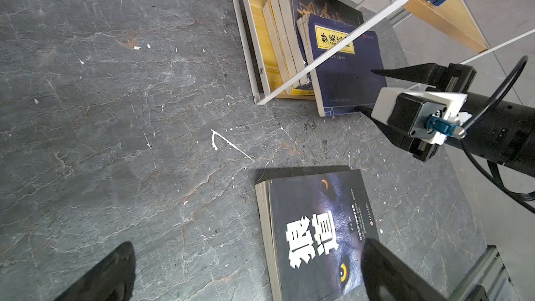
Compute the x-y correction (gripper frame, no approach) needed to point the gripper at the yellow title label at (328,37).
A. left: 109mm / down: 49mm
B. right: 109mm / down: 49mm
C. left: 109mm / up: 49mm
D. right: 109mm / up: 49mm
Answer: D
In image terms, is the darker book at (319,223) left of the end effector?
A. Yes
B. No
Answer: B
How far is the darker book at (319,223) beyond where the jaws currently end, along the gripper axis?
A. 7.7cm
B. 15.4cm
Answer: B
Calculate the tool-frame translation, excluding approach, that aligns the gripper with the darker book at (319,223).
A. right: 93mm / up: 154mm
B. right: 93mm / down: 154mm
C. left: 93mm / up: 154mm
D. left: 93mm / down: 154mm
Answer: B
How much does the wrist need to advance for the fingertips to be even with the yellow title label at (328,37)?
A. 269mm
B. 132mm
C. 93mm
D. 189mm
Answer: A
